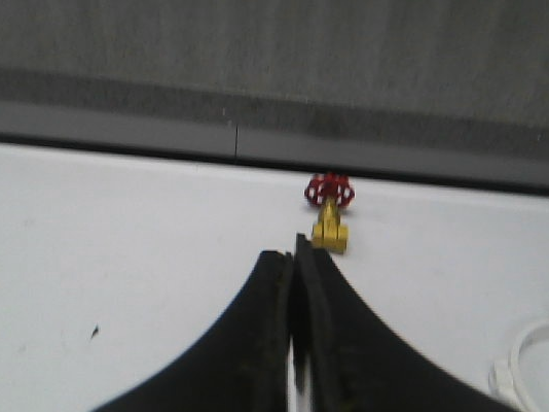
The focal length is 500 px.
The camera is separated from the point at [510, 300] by 46 cm.
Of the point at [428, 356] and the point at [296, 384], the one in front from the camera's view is the point at [296, 384].
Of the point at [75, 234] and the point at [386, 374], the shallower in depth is the point at [386, 374].
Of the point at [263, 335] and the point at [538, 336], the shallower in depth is the point at [263, 335].
